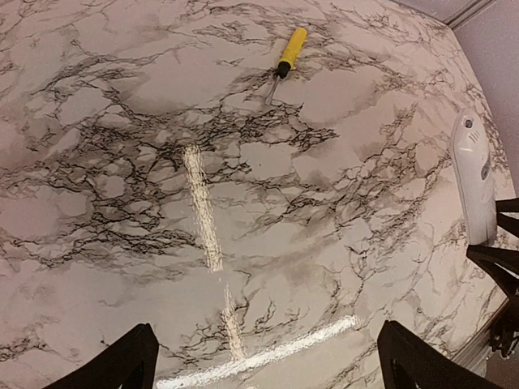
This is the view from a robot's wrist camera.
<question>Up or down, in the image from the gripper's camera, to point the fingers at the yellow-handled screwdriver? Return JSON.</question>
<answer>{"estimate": "up"}</answer>
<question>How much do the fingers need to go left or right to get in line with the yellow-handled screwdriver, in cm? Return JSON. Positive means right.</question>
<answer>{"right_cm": 2.3}</answer>
